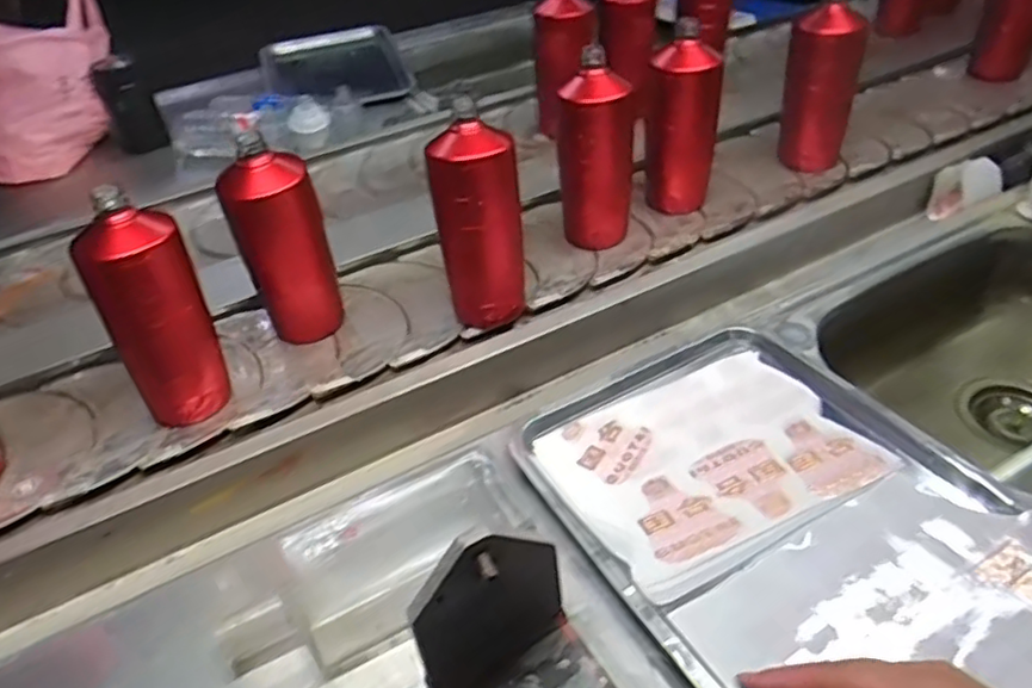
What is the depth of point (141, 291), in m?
0.59
